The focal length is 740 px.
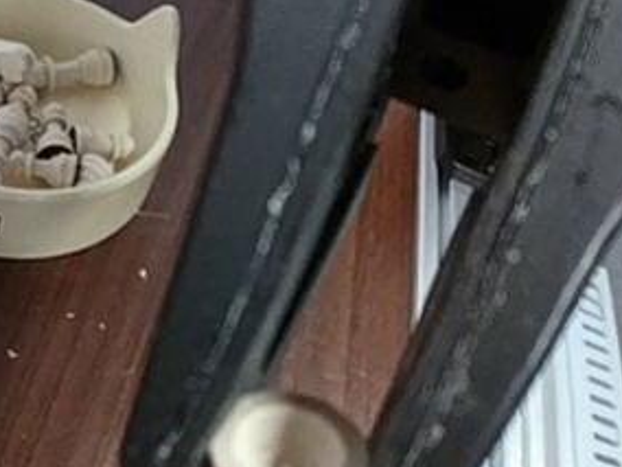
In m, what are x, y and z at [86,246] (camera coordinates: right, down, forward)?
(-0.088, 0.005, 0.281)

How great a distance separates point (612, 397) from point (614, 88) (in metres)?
0.328

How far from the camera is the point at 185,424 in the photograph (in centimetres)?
6.8

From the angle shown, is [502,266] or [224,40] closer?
[502,266]

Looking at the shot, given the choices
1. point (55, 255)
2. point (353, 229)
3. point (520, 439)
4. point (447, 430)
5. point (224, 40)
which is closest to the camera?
point (447, 430)

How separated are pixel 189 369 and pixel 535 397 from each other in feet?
0.966

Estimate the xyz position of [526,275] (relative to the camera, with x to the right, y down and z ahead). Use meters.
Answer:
(0.020, 0.004, 0.067)

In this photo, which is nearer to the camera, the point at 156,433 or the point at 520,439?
the point at 156,433

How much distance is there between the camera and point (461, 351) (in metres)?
0.066

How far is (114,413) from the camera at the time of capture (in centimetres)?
24.7

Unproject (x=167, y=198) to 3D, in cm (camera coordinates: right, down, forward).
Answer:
(-6.2, -1.5, 31.7)

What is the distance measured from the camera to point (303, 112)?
69mm

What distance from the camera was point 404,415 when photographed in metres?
0.066

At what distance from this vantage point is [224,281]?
0.069 m

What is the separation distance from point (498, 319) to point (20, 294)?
0.230 metres

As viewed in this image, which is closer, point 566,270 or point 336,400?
point 566,270

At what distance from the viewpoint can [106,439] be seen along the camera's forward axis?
0.240 metres

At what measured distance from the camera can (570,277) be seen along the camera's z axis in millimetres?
67

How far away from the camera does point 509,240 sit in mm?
67

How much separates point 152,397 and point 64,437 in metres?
0.187

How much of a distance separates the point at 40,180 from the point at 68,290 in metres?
0.044

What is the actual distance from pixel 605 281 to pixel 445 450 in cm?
38.0

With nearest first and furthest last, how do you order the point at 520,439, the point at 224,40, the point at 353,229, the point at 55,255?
the point at 55,255, the point at 520,439, the point at 353,229, the point at 224,40
